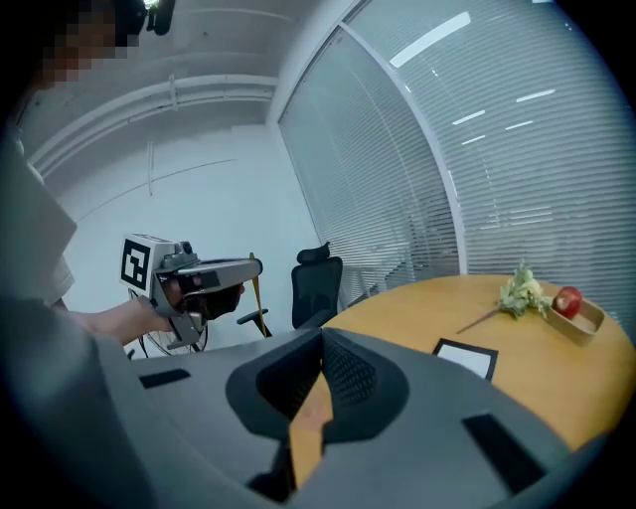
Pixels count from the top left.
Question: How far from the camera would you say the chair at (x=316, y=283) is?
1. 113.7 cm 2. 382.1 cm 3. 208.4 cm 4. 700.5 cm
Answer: 1

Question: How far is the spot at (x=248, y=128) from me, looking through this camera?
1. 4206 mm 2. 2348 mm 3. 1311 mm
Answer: 3

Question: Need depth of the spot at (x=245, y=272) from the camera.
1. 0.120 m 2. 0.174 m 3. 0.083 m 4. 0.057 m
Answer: 2

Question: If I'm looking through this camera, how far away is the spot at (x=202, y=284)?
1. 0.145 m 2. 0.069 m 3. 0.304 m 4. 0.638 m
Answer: 1

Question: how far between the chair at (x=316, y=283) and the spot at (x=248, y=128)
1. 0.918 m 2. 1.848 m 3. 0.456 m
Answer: 2

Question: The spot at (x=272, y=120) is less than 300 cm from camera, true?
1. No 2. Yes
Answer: 2

